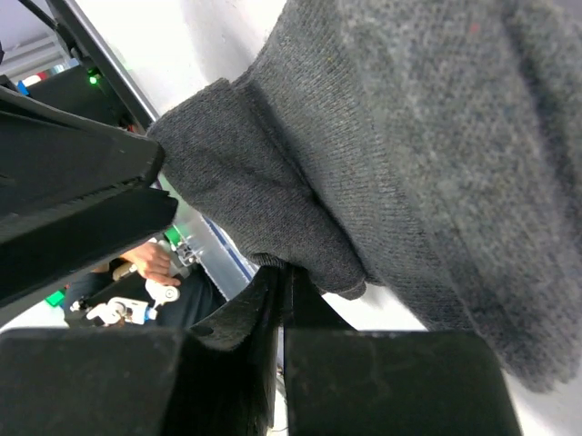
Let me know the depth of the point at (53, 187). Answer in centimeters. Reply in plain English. Seen from the camera, the point at (53, 187) lies at a depth of 9.0cm.
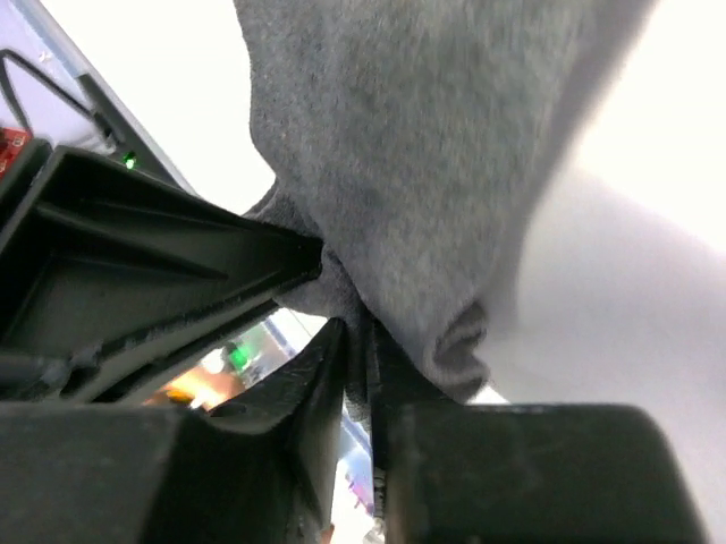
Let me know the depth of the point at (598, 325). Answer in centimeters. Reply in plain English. Seen from the camera, the point at (598, 325) lies at a depth of 8.1cm.
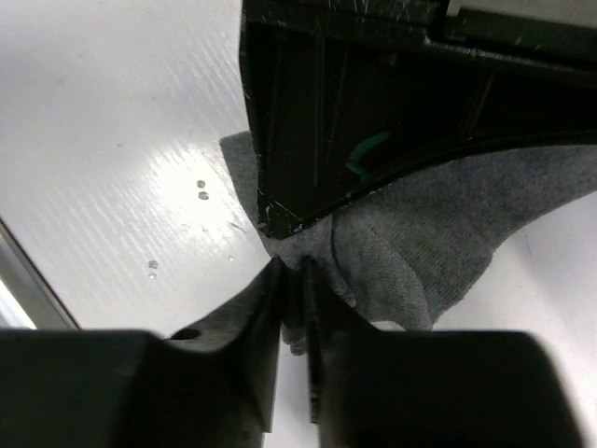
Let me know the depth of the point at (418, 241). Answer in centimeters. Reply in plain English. Seen from the camera, the point at (418, 241) lies at a depth of 14.8cm.
